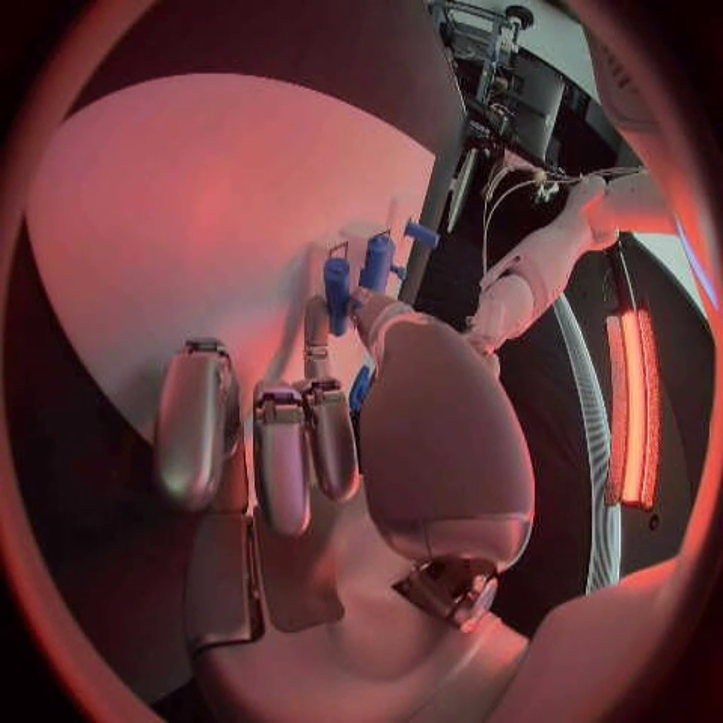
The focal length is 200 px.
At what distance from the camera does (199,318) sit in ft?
0.215

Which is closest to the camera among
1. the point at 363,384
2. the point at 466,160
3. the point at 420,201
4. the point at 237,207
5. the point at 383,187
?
the point at 237,207

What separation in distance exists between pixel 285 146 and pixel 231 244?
4.1cm

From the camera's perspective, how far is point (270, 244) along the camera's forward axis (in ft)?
0.275

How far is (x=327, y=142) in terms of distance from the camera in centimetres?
8.2

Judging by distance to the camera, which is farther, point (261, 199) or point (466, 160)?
point (466, 160)

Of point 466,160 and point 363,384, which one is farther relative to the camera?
point 466,160

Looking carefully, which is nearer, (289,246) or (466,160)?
(289,246)

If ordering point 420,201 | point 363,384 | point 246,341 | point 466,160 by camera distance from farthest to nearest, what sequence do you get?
point 466,160 → point 363,384 → point 420,201 → point 246,341

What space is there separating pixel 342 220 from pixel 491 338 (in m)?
0.276

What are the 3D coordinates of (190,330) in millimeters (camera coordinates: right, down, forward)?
(-65, -9, 63)

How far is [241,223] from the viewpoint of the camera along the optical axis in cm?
6.6

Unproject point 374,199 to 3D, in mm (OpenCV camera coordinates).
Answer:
(15, -107, 147)

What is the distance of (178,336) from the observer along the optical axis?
0.194 feet

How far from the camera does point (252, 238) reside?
74 mm

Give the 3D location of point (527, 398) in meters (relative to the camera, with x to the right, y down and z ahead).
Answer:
(1.251, 0.220, 1.145)

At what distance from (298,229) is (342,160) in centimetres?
4.6

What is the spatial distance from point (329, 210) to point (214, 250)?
2.83 inches

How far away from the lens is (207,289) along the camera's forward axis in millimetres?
64

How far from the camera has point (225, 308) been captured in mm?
75

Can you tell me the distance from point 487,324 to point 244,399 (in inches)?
13.24

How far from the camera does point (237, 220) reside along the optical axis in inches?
2.51

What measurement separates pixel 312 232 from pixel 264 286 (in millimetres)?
38
